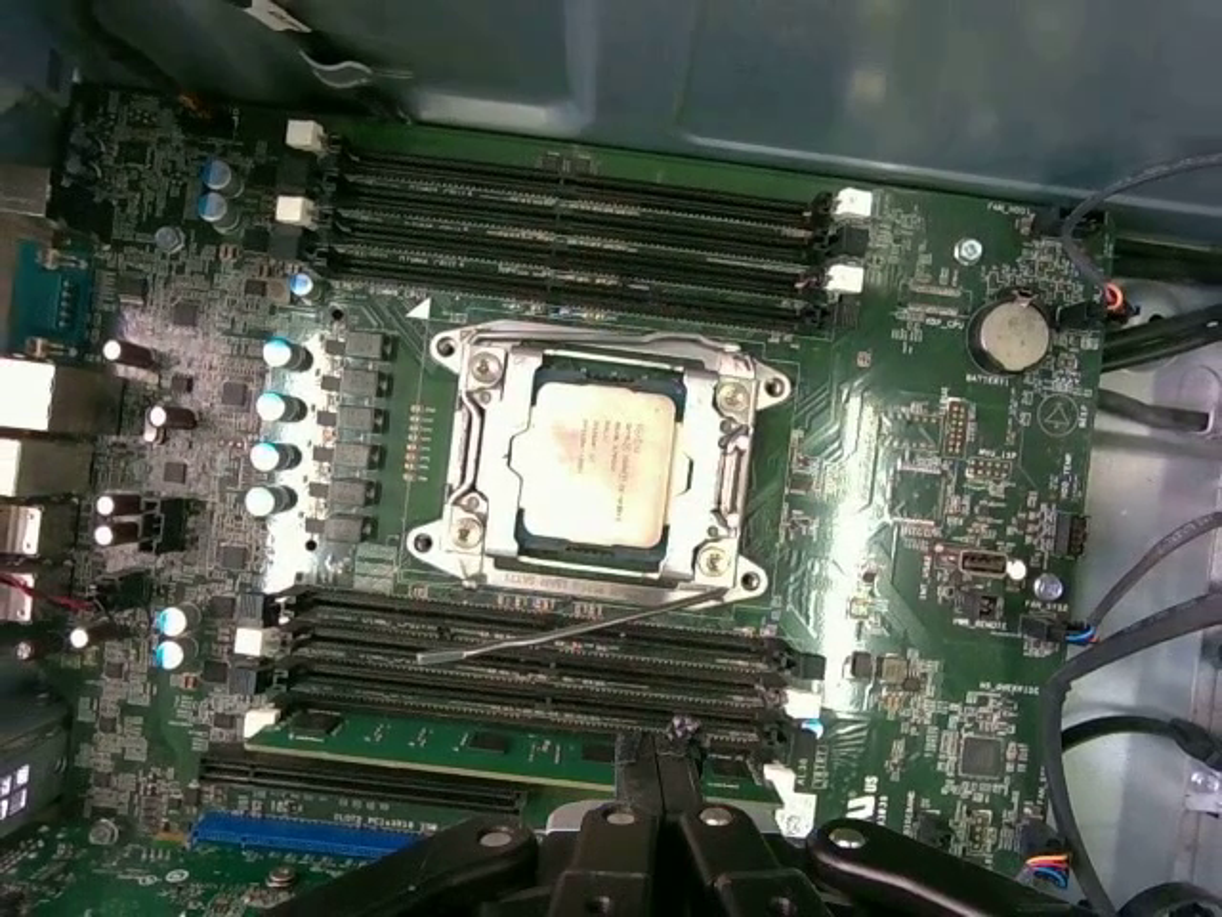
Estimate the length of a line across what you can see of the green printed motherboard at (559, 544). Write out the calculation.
Physical size ≈ 29.1 cm
Edge pixels: (80, 501), (1072, 592)
Size in pixels = √((1072 - 80)² + (592 - 501)²) = 996 px
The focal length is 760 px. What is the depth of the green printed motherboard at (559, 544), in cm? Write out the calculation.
Distance from the camera = focal length · physical size / size in pixels = 760 · 29.1 / 996 = 22.2 cm
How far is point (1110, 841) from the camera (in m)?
0.239
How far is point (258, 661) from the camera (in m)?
0.205
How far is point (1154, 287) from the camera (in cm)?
24.1
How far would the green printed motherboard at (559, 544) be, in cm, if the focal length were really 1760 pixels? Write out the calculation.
Distance from the camera = focal length · physical size / size in pixels = 1760 · 29.1 / 996 = 51.4 cm
